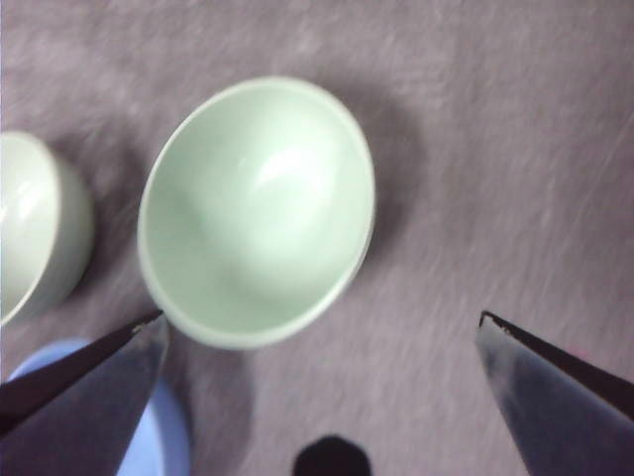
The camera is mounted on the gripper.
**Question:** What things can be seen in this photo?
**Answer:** A pale green bowl, a pale cup or bowl at the left edge, part of a blue object, two dark gripper fingers and a dark rounded shape at the bottom, over a greyish surface.

**Question:** So is the targeted green bowl near 259,212 further from the camera than 6.9 inches, would you say?
**Answer:** yes

**Question:** Distance of the surface at 369,108 from the lens, in inches? Number only.
**Answer:** 10.9

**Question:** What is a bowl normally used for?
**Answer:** Holding food

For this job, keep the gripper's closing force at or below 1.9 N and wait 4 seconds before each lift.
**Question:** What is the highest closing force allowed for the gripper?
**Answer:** 1.9 N

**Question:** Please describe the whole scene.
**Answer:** The camera looks down on a greyish surface where a pale green bowl sits near the middle. Another pale container is cut off by the left edge, and a blue object is partly hidden at the lower left. Two dark gripper fingers reach in from the lower corners, and the picture is somewhat blurry.

